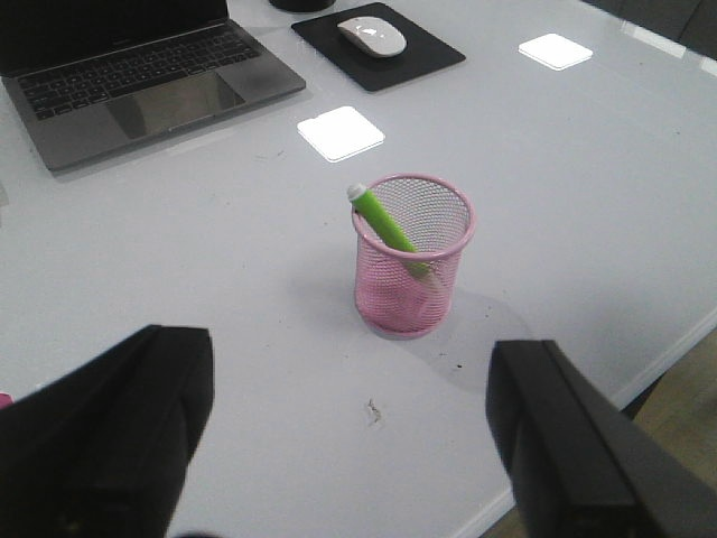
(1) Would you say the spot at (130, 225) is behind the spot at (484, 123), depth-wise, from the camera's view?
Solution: No
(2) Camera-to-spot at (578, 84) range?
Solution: Approximately 707 mm
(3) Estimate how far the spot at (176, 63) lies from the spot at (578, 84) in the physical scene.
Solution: Approximately 509 mm
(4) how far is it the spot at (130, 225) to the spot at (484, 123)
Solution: Approximately 401 mm
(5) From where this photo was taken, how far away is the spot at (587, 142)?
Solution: Approximately 623 mm
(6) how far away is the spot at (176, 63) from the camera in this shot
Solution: Approximately 691 mm
